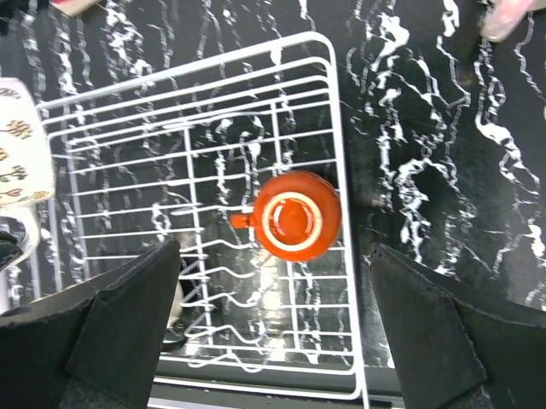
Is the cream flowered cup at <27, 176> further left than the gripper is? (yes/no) Yes
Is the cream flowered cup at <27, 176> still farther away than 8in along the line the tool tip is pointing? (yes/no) No
